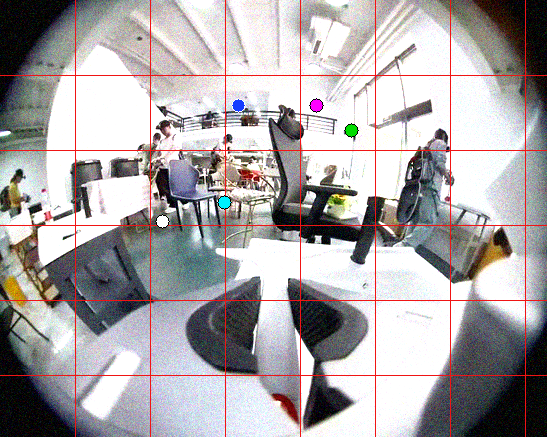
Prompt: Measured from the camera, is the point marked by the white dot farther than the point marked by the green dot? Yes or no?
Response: No.

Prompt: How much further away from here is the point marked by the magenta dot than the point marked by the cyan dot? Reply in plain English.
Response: Roughly 1.90 meters farther from the camera.

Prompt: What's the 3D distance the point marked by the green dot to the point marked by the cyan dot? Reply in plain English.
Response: That's roughly 5.24 meters.

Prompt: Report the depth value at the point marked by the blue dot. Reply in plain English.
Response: 5.27 meters, roughly.

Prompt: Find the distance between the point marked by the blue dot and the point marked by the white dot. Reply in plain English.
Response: Roughly 6.92 meters in a straight line.

